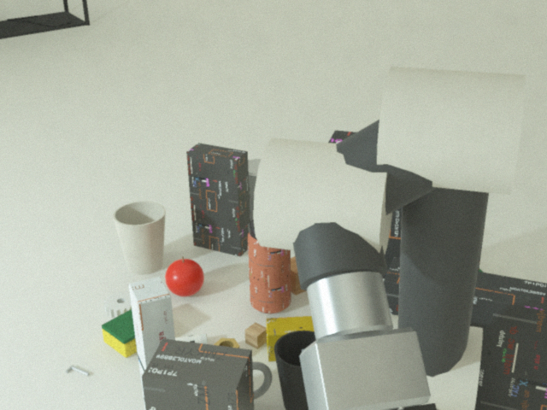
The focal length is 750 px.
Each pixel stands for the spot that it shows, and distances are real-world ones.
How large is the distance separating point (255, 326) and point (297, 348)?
0.122 meters

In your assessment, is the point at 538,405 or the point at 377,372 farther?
the point at 538,405

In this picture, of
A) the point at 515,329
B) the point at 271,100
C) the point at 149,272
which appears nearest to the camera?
the point at 515,329

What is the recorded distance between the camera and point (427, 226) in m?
0.625

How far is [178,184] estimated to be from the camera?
151.9 cm

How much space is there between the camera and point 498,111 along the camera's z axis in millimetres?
542

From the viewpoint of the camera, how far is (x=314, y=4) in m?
2.888

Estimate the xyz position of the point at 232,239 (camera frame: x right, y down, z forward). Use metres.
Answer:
(-0.068, 0.058, 1.257)

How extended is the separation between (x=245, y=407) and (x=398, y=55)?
1686 millimetres

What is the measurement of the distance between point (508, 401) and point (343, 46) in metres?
1.653

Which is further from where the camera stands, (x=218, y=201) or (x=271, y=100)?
(x=271, y=100)

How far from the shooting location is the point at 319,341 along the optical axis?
554 mm

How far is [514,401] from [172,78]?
4.864 ft

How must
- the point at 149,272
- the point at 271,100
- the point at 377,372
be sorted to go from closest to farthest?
the point at 377,372, the point at 149,272, the point at 271,100

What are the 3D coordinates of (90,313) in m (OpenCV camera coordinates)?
(-0.276, 0.164, 1.129)

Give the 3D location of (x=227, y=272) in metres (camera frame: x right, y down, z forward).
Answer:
(-0.075, 0.111, 1.224)

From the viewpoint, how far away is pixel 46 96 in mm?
2003

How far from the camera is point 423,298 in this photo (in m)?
0.690

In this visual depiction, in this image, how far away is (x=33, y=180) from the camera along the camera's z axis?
1.545 m

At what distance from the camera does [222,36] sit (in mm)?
2509

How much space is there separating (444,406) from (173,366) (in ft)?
0.930

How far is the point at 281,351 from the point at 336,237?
39.2 centimetres
